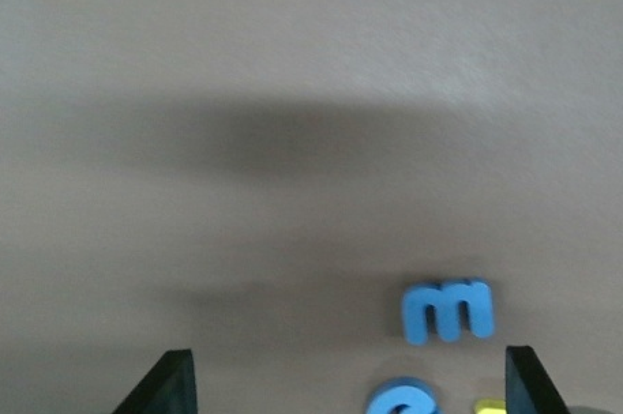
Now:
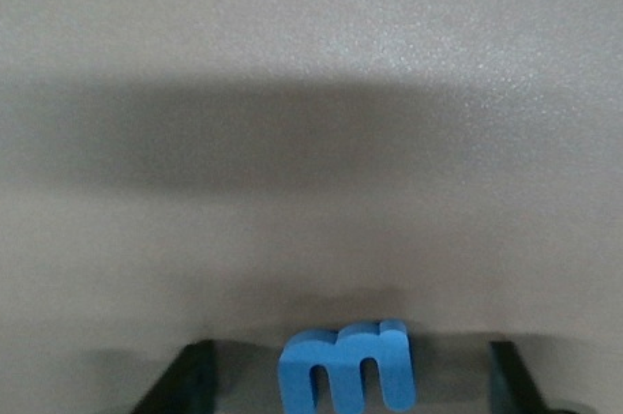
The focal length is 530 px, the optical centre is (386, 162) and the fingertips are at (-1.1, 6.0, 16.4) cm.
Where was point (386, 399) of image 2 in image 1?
[473, 329]
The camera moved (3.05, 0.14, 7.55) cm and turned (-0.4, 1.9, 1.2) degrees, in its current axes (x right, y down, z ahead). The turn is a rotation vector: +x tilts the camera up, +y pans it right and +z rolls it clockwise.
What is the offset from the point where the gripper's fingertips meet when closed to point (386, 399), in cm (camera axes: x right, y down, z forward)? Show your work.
Match in image 1: (473, 329)
Lens distortion: small
Corrected for the turn = (473, 329) rotated by (0.4, -1.9, -1.2) degrees = (458, 322)
Disparity in y = 322 - 399 = -77 px
Pixels from centre = 322 - 162 = 160 px
Depth = (focal length * move down - pixels from centre * move ahead) / disparity = (530 * 0.14 - 160 * 7.55) / (-77) = (74.2 - 1208) / (-77) = -1133.8 / (-77) = 14.7 cm
Right of the camera = (x - centre x) * depth / focal length = (386 - 386) * 14.7 / 530 = 0.0 cm
Down from the camera = (y - centre y) * depth / focal length = (399 - 162) * 14.7 / 530 = 6.6 cm
Offset = (right, down, depth) - fingertips = (0.0, 6.6, 14.7) - (-1.1, 6.0, 16.4) = (1.1, 0.6, -1.7) cm
If I closed now, would that point be between the fingertips? yes
